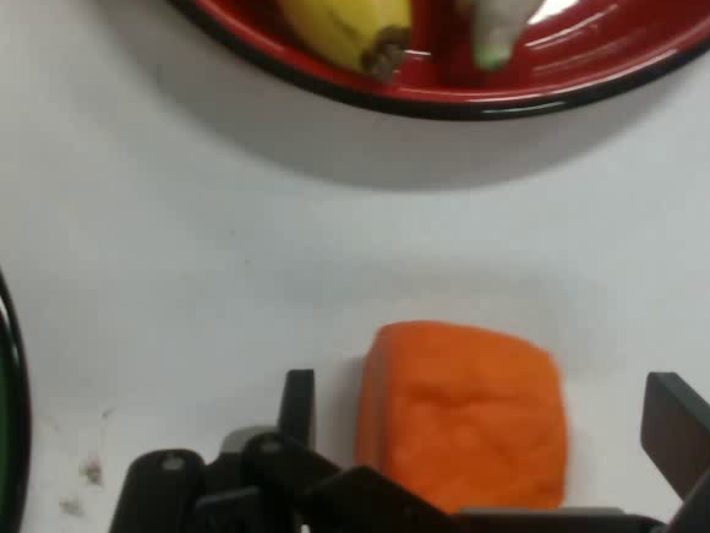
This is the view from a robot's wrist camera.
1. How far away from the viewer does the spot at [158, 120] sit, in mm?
239 millimetres
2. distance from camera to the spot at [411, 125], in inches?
9.5 inches
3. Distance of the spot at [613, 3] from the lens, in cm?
24.2 centimetres
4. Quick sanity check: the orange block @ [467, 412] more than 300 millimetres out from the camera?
no
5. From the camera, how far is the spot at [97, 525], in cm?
22.7 centimetres
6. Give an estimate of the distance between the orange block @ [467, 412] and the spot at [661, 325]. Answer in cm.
9.5 centimetres
